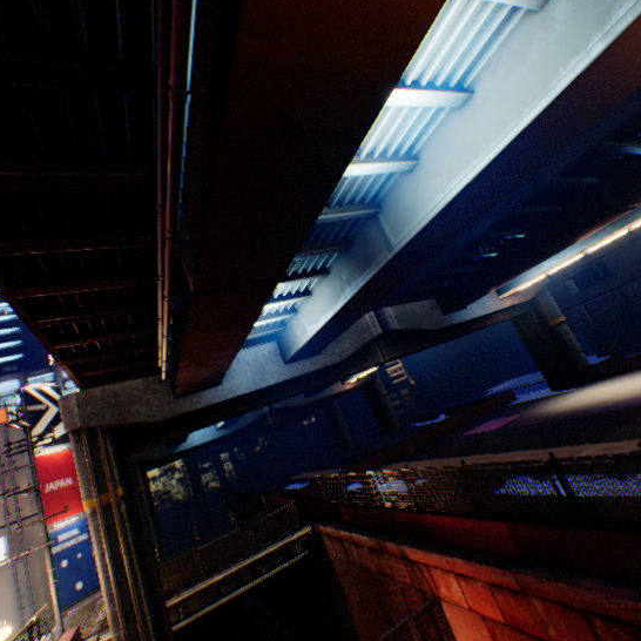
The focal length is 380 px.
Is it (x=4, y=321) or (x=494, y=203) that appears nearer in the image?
(x=494, y=203)

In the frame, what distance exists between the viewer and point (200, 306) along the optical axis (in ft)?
27.4

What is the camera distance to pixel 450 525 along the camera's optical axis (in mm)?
10302

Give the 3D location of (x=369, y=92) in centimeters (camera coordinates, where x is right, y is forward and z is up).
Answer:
(57, 443, 271)

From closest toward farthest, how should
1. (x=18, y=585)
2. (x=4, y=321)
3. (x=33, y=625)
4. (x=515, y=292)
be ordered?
1. (x=33, y=625)
2. (x=18, y=585)
3. (x=515, y=292)
4. (x=4, y=321)

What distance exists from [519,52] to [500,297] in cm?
2264

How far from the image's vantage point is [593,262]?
35500mm

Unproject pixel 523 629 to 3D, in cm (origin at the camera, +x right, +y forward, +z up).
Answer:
(450, 873, -690)

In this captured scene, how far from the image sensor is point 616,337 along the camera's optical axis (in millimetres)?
39413

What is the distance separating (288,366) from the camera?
1894 cm

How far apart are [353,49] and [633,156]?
51.9 ft

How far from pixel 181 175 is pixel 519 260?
18277mm

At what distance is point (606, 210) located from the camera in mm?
15522

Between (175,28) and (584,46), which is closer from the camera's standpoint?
(175,28)

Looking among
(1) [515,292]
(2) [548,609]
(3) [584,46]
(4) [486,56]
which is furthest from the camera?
(1) [515,292]

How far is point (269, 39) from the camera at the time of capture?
3.36 m

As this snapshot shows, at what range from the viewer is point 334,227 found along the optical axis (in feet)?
35.7

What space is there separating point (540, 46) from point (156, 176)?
6515mm

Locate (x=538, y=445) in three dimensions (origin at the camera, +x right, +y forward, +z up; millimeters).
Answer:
(9490, 17001, -5449)

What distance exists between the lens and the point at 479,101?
7.16m

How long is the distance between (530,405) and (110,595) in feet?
88.1

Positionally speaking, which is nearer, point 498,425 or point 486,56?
point 486,56

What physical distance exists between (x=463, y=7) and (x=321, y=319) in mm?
10202
